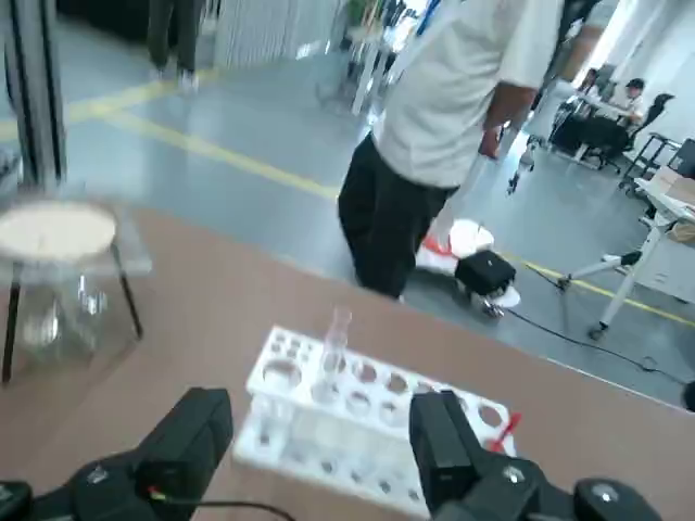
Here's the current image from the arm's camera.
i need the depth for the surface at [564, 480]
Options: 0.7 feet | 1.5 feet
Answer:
1.5 feet
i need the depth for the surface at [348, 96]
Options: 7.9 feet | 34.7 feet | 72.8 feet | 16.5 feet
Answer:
16.5 feet
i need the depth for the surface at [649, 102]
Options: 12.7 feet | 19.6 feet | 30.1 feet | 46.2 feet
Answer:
19.6 feet
